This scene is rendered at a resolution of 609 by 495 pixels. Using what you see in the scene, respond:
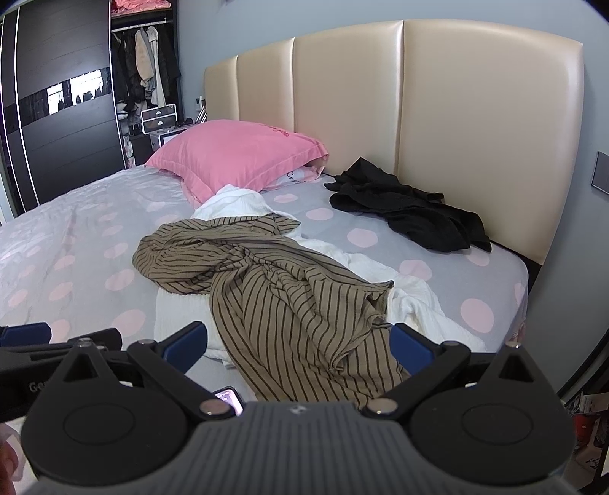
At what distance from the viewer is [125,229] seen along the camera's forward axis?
0.711 meters

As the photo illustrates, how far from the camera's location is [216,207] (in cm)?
66.8

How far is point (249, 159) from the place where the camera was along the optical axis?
0.830 meters

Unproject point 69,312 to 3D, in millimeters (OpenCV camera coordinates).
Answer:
(-454, 110, 421)

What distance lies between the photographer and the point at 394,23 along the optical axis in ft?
1.772

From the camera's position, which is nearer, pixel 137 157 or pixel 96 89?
pixel 96 89

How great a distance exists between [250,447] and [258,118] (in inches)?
52.25

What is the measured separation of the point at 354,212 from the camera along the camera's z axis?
28.31 inches

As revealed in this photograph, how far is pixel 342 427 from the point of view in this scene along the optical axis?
4.9cm

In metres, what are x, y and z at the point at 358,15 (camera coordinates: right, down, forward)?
(0.204, -0.828, 0.703)

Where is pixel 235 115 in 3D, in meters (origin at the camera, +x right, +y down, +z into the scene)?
(-0.332, -0.733, 1.335)

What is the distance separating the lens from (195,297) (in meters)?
0.441

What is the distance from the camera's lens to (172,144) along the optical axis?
1057mm

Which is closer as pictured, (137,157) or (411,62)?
(411,62)

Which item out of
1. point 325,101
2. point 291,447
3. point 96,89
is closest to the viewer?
point 291,447

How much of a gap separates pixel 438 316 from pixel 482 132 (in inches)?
17.68

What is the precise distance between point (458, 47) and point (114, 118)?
257.9 cm

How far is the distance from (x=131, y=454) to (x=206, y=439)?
0.016 meters

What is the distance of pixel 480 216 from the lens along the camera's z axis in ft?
1.923

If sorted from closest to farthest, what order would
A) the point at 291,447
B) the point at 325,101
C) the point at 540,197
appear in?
the point at 291,447, the point at 540,197, the point at 325,101

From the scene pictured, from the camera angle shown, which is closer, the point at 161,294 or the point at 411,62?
the point at 161,294

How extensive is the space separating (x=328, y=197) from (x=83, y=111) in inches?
93.63

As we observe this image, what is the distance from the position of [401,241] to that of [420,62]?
1.503 feet
